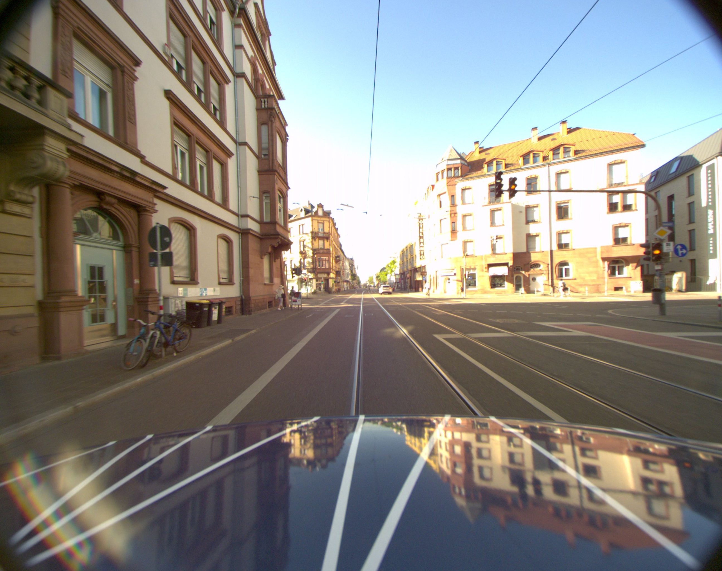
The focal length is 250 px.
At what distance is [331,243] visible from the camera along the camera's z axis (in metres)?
55.2

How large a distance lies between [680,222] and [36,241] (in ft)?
166

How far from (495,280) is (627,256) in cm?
1277

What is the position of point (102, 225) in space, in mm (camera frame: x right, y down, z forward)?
(-7176, -1720, 7005)

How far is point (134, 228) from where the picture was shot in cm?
761

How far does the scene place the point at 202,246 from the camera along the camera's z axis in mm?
10889

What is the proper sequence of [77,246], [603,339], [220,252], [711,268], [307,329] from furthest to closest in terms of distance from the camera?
1. [711,268]
2. [220,252]
3. [307,329]
4. [603,339]
5. [77,246]

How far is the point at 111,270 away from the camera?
23.7ft

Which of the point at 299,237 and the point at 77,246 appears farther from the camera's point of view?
the point at 299,237

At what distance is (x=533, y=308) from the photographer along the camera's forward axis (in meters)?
15.8

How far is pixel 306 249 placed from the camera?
177 feet

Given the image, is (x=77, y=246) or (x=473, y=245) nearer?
(x=77, y=246)

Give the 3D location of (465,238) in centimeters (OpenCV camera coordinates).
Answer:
(1385, -671, 3410)

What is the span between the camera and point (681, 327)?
9.13 metres

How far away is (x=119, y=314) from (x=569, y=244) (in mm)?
39486

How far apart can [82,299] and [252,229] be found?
361 inches

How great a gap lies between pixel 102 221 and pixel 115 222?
91 cm

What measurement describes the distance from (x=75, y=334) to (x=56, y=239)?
6.93 feet

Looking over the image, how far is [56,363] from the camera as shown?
536cm

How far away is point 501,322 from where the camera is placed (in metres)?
10.4

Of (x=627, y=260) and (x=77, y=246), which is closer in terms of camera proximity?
(x=77, y=246)

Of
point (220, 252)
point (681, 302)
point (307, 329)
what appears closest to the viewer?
point (307, 329)

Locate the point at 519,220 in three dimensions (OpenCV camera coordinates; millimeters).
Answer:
(19525, -8475, 31530)
